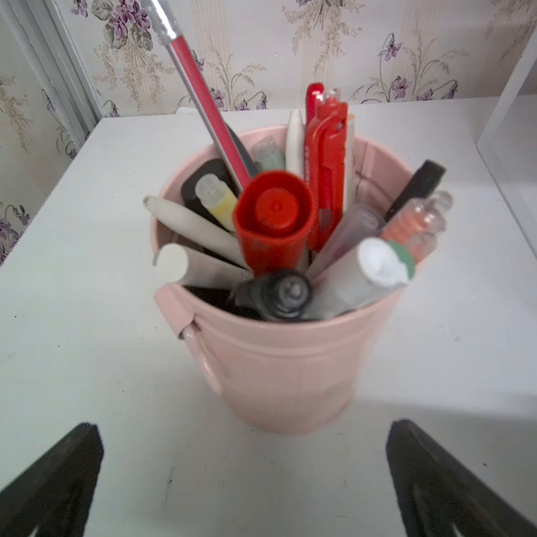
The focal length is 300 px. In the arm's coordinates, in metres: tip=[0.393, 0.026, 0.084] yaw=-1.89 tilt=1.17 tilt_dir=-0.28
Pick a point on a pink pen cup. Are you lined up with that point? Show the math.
Pink pen cup: at (285, 363)
Where the gripper would land, going straight down: (260, 474)
Offset right in the image ≈ 0.014 m
Offset up in the image ≈ 0.015 m
Image right, in the arm's axes = (cos(yaw), sin(yaw)) = (cos(-1.89), sin(-1.89)) = (-0.314, -0.949)
Image up, in the arm's axes = (-sin(yaw), cos(yaw)) = (0.949, -0.314)
Move = offset right · image right + offset up · image up = 0.014 · (-0.314, -0.949) + 0.015 · (0.949, -0.314) = (0.010, -0.018) m
Goal = tip + move = (0.393, 0.026) + (0.010, -0.018) = (0.403, 0.008) m
Distance to move = √(0.010² + (-0.018)²) = 0.021 m
Lined up (within 0.02 m)? 0.021 ≥ 0.02, so no
